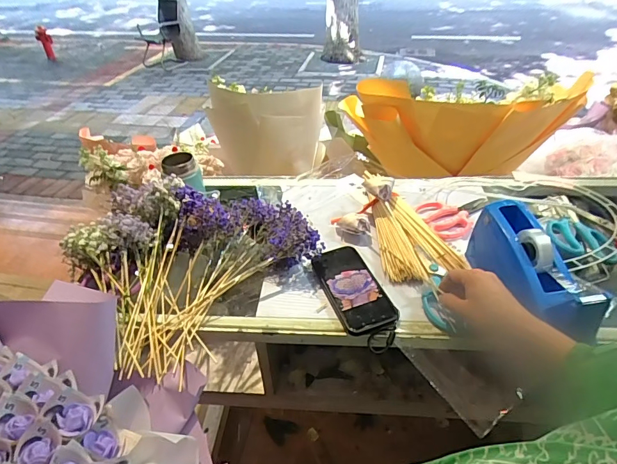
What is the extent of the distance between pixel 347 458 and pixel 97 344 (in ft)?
2.967

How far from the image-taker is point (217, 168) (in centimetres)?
141.7

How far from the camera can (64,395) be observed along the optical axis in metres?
0.425

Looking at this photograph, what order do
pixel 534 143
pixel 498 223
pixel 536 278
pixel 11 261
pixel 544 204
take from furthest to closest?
pixel 11 261 → pixel 534 143 → pixel 544 204 → pixel 498 223 → pixel 536 278

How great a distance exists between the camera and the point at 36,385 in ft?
1.429

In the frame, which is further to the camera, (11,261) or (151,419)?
(11,261)

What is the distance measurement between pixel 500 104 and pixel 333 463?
102.6 centimetres

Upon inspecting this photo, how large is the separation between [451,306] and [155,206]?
47.1 cm

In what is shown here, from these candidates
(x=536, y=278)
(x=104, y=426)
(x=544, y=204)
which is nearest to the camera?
(x=104, y=426)

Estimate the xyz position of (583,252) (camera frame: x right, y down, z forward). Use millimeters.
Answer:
(412, 31, 599)

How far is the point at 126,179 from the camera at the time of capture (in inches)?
50.40

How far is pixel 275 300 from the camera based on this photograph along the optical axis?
0.590m

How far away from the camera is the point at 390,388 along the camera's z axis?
646mm

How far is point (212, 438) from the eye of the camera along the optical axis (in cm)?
110.1

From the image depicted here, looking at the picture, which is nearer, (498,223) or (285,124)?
(498,223)

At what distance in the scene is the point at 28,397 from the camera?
1.390 feet

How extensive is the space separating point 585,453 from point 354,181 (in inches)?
26.01

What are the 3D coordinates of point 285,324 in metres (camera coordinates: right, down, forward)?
(-0.031, 0.127, 0.551)

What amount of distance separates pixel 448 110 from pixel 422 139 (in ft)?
0.307

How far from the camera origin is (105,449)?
42.1 centimetres

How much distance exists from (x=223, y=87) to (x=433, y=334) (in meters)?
0.921

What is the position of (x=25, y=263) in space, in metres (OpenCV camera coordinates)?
(-1.466, 0.161, 2.071)
